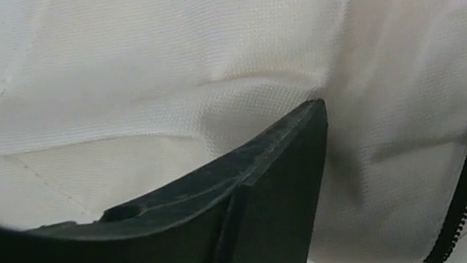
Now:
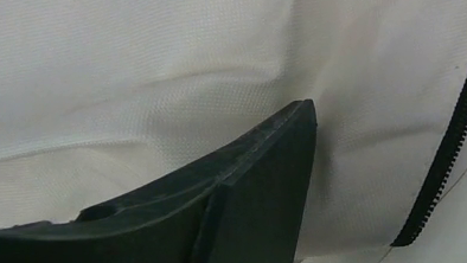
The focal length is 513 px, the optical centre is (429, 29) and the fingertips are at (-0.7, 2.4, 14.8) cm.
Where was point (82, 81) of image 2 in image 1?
[147, 70]
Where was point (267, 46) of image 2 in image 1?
[315, 54]
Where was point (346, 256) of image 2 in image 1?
out of view
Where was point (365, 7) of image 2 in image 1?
[412, 15]
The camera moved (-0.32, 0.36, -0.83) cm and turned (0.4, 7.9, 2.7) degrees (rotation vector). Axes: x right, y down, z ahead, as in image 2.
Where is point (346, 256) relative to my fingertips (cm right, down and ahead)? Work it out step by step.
In image 1: out of view, so can't triangulate
Estimated depth ≈ 16.1 cm
Right of the camera = (x - centre x) · depth / focal length = (346 - 429) · 16.1 / 513 = -2.6 cm
Down from the camera = (y - centre y) · depth / focal length = (256 - 29) · 16.1 / 513 = 7.1 cm
Offset = (right, down, depth) - fingertips = (-2.6, 7.1, 16.1) - (-0.7, 2.4, 14.8) = (-1.9, 4.7, 1.3) cm
Between the fingers? no
